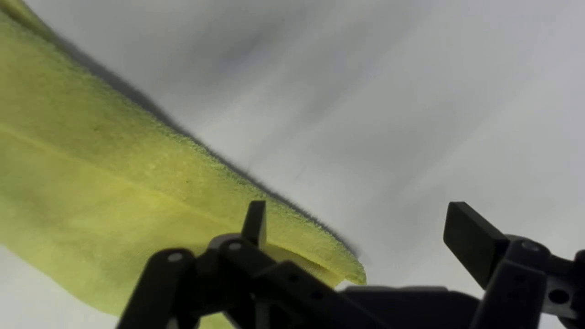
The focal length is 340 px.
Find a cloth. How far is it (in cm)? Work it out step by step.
Pixel: (137, 182)
Endpoints: (70, 293), (187, 135)
Span in pixels = √((187 - 70)² + (293 - 135)²) = 197 px
Real span ≈ 15.3 cm
Depth = focal length × real span / span in pixels = 340 × 15.3 / 197 = 26.4 cm
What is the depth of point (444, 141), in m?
0.29
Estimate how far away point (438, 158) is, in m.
0.30
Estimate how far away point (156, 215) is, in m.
0.26
